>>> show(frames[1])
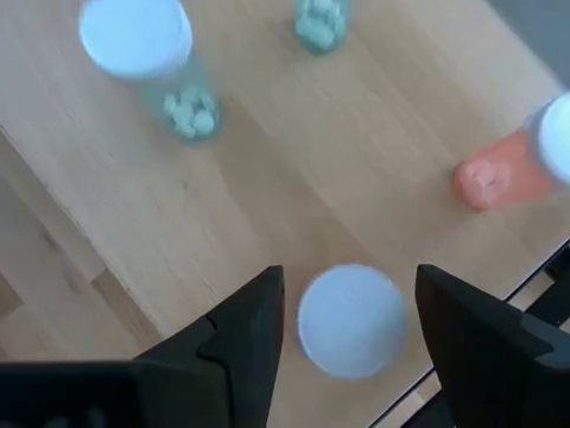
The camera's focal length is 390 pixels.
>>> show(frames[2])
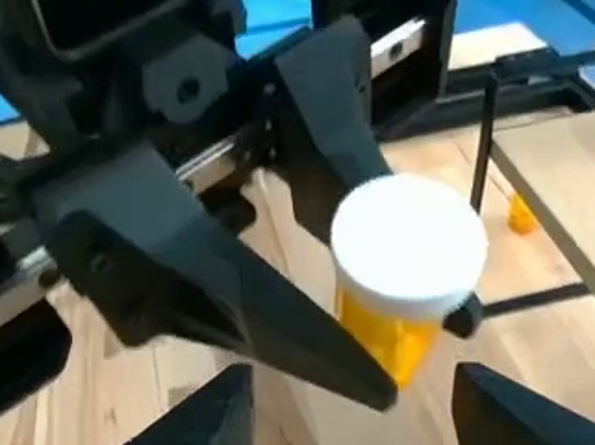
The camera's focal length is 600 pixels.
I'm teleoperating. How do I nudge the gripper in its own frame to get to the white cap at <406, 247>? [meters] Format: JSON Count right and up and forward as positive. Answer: {"right_m": 0.008, "up_m": 0.023, "forward_m": 0.009}
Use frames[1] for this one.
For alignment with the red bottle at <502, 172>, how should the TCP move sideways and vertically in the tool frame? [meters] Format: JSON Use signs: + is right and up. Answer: {"right_m": 0.053, "up_m": 0.022}
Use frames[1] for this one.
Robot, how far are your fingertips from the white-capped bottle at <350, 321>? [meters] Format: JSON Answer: {"answer_m": 0.020}
